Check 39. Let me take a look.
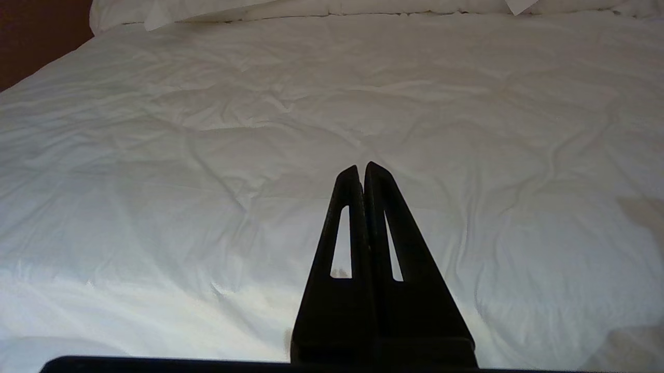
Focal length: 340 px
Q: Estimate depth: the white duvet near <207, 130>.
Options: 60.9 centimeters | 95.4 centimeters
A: 60.9 centimeters
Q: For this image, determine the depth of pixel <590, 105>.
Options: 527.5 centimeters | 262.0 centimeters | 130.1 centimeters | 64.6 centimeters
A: 64.6 centimeters
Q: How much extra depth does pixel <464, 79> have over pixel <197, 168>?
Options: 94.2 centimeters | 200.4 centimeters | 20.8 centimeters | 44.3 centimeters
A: 20.8 centimeters
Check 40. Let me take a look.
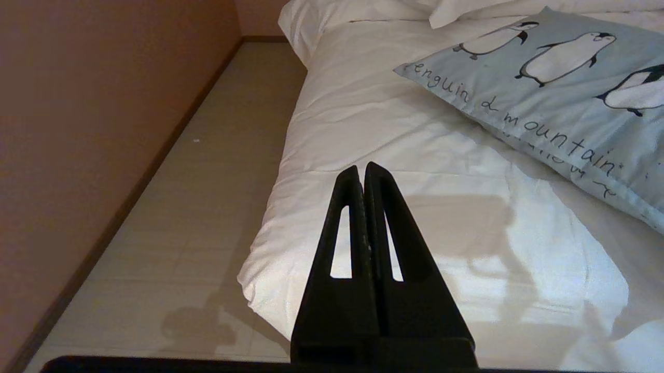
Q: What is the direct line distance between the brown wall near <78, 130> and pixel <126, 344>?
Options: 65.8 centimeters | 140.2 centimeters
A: 65.8 centimeters
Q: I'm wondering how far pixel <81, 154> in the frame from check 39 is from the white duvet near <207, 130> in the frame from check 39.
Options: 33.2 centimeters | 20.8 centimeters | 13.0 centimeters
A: 20.8 centimeters
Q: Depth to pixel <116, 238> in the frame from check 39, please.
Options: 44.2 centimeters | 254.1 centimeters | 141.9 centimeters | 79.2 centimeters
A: 44.2 centimeters
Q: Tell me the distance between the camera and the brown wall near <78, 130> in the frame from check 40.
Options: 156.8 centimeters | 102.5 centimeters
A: 102.5 centimeters
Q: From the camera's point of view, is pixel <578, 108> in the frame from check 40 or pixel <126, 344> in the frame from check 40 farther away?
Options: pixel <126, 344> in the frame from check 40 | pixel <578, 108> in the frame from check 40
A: pixel <126, 344> in the frame from check 40
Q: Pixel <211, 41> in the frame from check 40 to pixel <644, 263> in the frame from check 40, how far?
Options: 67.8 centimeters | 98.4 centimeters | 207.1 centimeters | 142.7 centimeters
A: 207.1 centimeters
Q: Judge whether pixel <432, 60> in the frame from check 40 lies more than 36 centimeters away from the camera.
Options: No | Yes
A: Yes
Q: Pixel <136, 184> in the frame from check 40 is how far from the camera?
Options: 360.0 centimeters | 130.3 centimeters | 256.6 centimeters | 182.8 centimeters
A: 130.3 centimeters
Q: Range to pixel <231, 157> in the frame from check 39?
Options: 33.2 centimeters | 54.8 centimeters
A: 54.8 centimeters
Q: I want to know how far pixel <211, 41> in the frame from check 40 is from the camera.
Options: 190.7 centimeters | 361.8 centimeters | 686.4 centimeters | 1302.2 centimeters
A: 190.7 centimeters
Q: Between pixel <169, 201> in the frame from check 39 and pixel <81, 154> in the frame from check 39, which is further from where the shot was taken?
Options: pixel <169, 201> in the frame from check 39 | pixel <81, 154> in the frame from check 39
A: pixel <81, 154> in the frame from check 39
